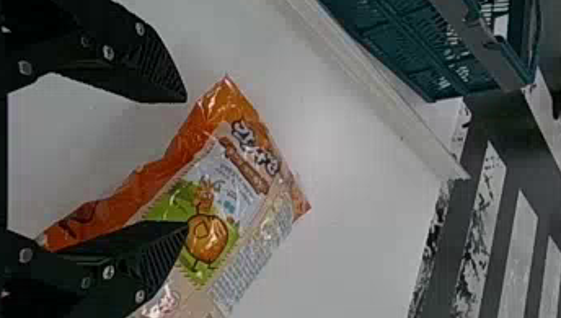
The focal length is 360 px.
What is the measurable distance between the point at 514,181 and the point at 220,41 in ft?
10.45

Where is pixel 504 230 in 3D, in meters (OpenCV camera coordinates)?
(1.751, 0.561, 2.635)

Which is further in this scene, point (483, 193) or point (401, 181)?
point (483, 193)

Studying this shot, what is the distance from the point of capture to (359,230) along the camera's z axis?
473 millimetres

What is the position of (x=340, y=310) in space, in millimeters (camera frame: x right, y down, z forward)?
(76, 192, 442)

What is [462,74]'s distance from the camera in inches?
20.45

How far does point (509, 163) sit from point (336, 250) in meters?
2.93

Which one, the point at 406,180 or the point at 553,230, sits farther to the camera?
the point at 553,230

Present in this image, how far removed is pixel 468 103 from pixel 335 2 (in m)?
2.28

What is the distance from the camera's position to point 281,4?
39.9 cm

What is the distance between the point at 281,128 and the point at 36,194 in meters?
0.23

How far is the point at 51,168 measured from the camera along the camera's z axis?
0.875 feet

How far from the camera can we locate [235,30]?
14.48 inches

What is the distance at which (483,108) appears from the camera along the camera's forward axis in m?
2.49

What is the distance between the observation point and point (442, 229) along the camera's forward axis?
2.05 metres

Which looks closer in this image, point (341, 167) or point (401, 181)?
point (341, 167)

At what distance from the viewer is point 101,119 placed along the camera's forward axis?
0.29 m
